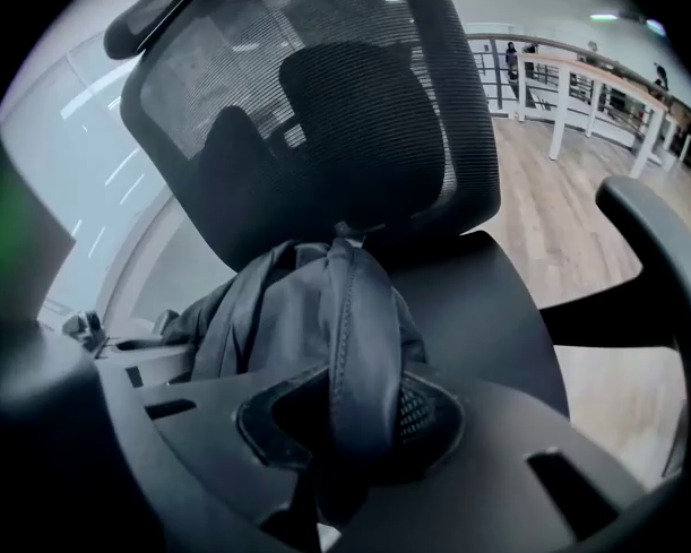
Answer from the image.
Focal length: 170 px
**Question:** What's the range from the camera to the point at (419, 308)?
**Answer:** 0.226 metres.

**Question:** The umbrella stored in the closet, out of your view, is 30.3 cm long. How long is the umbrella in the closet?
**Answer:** The umbrella in the closet is 30.3 cm long.

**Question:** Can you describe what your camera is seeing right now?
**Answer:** A dark fabric item hangs close to the gripper in front of a black office chair, with a pale wood-look floor and white-legged tables in the background.

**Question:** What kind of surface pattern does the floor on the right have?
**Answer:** Wood-grain planks

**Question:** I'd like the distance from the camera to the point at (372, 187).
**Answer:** 0.187 metres.

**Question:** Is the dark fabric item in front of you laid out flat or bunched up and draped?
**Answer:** It is bunched up and draped.

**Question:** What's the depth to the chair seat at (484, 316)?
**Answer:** 0.177 metres.

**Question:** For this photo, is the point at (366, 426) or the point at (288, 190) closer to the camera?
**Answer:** The point at (366, 426).

